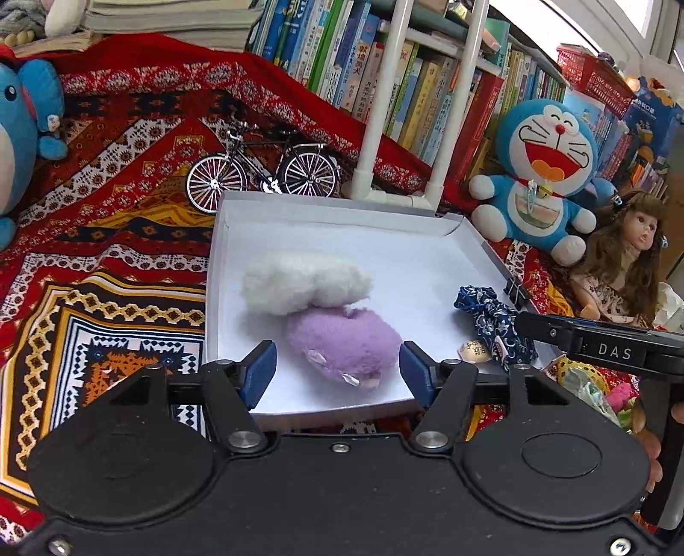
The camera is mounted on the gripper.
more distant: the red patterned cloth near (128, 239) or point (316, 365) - the red patterned cloth near (128, 239)
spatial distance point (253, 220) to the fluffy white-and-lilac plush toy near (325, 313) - 152 millimeters
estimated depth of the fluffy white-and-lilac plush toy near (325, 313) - 211 millimeters
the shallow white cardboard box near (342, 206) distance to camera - 341 millimeters
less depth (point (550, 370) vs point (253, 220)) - point (550, 370)
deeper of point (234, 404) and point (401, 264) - point (401, 264)
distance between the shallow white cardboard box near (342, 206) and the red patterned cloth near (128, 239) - 221 millimeters
